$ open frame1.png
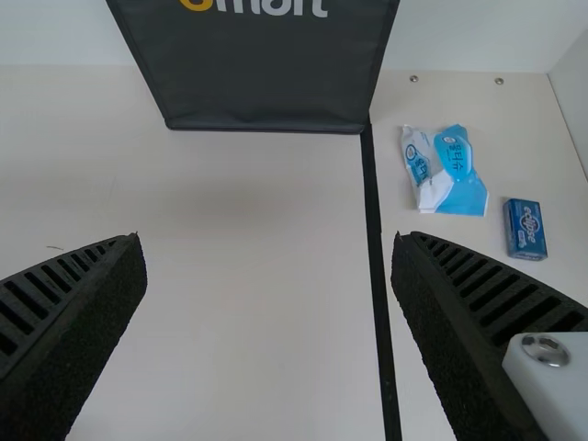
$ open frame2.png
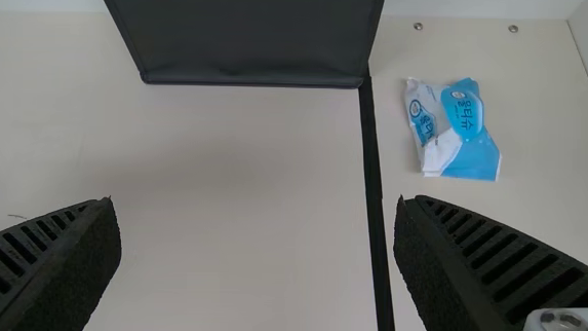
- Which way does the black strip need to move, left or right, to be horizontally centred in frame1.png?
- left
